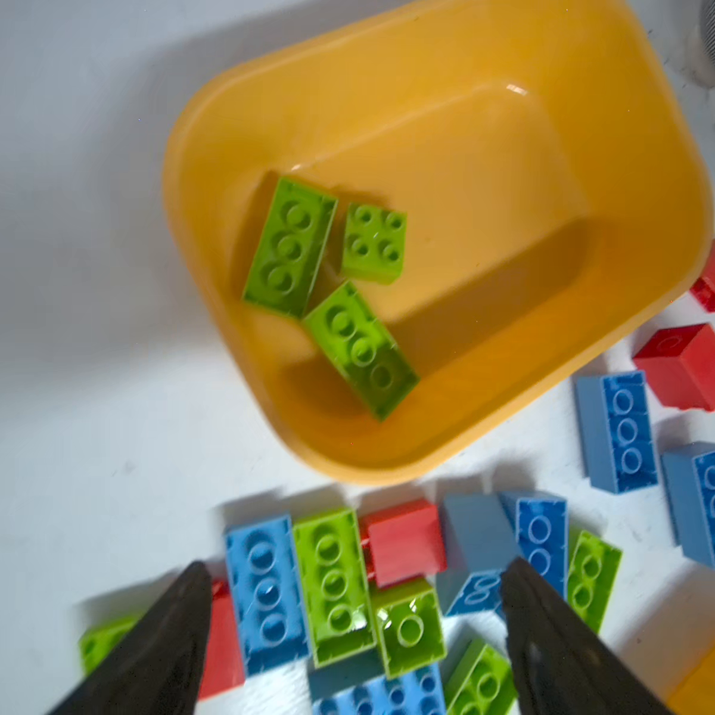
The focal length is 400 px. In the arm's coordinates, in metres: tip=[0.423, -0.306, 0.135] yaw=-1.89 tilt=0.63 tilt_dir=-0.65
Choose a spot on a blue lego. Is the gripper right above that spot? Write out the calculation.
Blue lego: pixel (260, 547)
Going straight down, the gripper lands at: (298, 482)
Offset right in the image ≈ -0.019 m
Offset up in the image ≈ -0.027 m
Image right, in the arm's axes = (cos(yaw), sin(yaw)) = (cos(-1.89), sin(-1.89)) = (-0.314, -0.949)
Image up, in the arm's axes = (-sin(yaw), cos(yaw)) = (0.949, -0.314)
Move = offset right · image right + offset up · image up = -0.019 · (-0.314, -0.949) + (-0.027) · (0.949, -0.314) = (-0.020, 0.027) m
Goal = tip + move = (0.423, -0.306) + (-0.020, 0.027) = (0.403, -0.279) m
Length of the move = √((-0.020)² + 0.027²) = 0.034 m
Lined up (within 0.02 m)? 0.034 ≥ 0.02, so no
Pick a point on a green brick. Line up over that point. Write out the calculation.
Green brick: pixel (288, 257)
Going straight down, the gripper lands at: (298, 482)
Offset right in the image ≈ -0.009 m
Offset up in the image ≈ 0.107 m
Image right, in the arm's axes = (cos(yaw), sin(yaw)) = (cos(-1.89), sin(-1.89)) = (-0.314, -0.949)
Image up, in the arm's axes = (-sin(yaw), cos(yaw)) = (0.949, -0.314)
Move = offset right · image right + offset up · image up = -0.009 · (-0.314, -0.949) + 0.107 · (0.949, -0.314) = (0.104, -0.025) m
Goal = tip + move = (0.423, -0.306) + (0.104, -0.025) = (0.527, -0.331) m
Length of the move = √(0.104² + (-0.025)²) = 0.107 m
Lined up before moving (within 0.02 m)? 0.107 ≥ 0.02, so no
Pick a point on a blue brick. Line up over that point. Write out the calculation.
Blue brick: pixel (698, 465)
Going straight down, the gripper lands at: (298, 482)
Offset right in the image ≈ 0.244 m
Offset up in the image ≈ 0.002 m
Image right, in the arm's axes = (cos(yaw), sin(yaw)) = (cos(-1.89), sin(-1.89)) = (-0.314, -0.949)
Image up, in the arm's axes = (-sin(yaw), cos(yaw)) = (0.949, -0.314)
Move = offset right · image right + offset up · image up = 0.244 · (-0.314, -0.949) + 0.002 · (0.949, -0.314) = (-0.075, -0.232) m
Goal = tip + move = (0.423, -0.306) + (-0.075, -0.232) = (0.348, -0.538) m
Length of the move = √((-0.075)² + (-0.232)²) = 0.244 m
Lined up before moving (within 0.02 m)? 0.244 ≥ 0.02, so no
